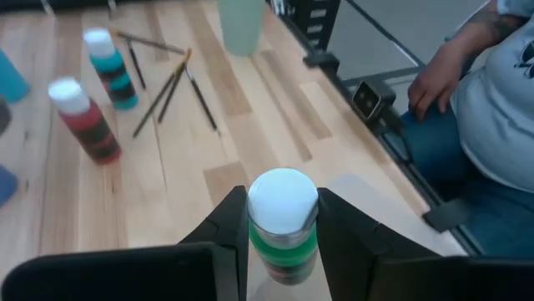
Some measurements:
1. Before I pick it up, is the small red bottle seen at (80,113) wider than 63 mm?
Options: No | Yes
No
